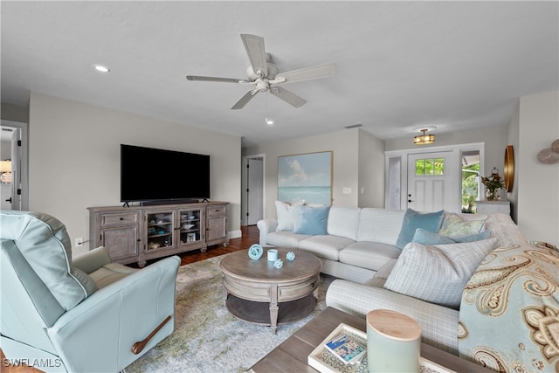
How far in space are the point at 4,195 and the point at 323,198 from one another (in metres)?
5.46

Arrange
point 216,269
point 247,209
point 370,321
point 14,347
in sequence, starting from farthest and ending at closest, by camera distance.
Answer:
1. point 247,209
2. point 216,269
3. point 14,347
4. point 370,321

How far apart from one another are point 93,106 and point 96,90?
665 millimetres

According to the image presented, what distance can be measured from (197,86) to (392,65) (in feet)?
6.80

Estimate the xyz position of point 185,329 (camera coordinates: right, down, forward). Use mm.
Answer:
(-753, 1149, 1815)

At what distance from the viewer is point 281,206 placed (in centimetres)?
357

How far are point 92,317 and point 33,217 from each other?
56cm

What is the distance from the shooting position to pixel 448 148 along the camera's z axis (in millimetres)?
4848

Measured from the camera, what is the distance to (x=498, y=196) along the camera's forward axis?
3.89 meters

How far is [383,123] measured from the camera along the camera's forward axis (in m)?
4.16

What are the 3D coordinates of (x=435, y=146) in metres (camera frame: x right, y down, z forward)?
(3.45, -0.89, 5.01)

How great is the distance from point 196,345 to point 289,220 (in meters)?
2.05

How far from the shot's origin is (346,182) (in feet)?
15.8

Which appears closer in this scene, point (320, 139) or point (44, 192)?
point (44, 192)

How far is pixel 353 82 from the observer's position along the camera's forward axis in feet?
8.25

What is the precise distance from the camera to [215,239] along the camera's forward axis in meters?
4.17

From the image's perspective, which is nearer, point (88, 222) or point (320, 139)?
point (88, 222)

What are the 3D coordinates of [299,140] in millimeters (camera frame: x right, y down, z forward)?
(478, -1126, 5504)

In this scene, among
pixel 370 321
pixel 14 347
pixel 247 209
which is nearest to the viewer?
pixel 370 321

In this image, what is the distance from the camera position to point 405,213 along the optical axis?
2.68 metres

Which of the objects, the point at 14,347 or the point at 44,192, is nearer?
the point at 14,347

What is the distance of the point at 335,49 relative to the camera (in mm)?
1893

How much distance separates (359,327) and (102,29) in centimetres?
248
